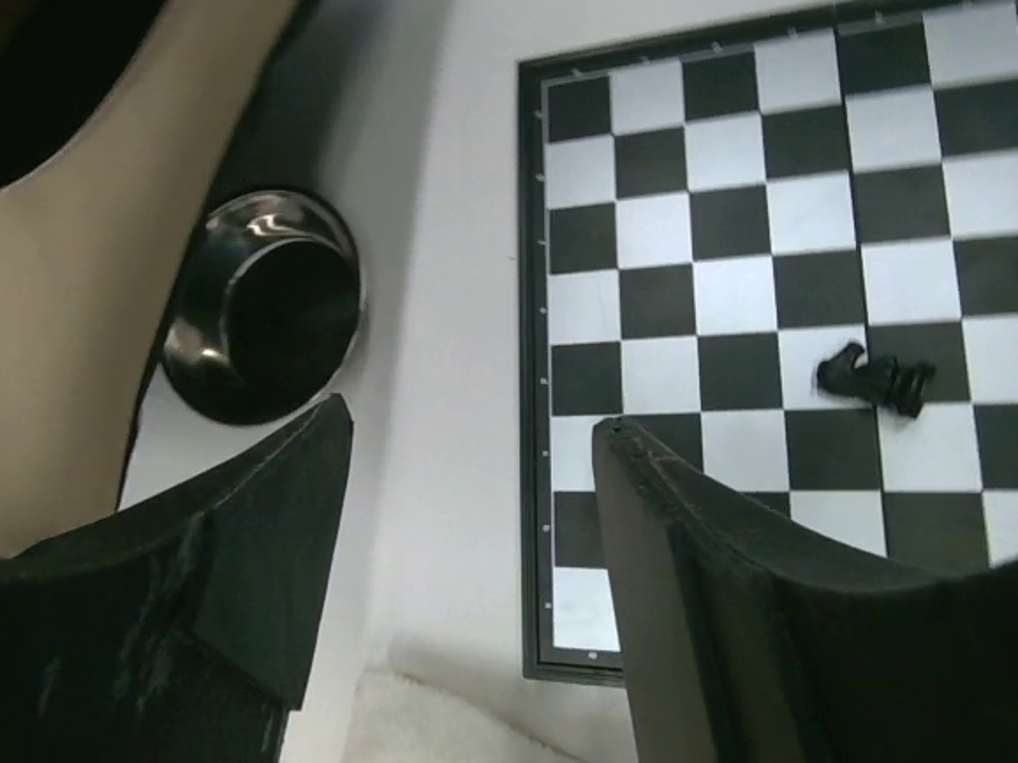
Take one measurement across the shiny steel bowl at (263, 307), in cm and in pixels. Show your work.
True size ≈ 14.1 cm
Opposite edges: (224, 424), (307, 196)
Size in pixels = √((307 − 224)² + (424 − 196)²) = 243 px
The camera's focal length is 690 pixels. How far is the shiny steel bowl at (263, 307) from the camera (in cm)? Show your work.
Depth = focal length × true size / size in pixels = 690 × 14.1 / 243 = 40.0 cm
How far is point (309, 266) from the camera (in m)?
0.41
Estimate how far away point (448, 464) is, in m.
0.37
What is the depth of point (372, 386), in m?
0.39
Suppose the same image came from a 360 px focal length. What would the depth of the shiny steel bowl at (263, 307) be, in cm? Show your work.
Depth = focal length × true size / size in pixels = 360 × 14.1 / 243 = 20.9 cm
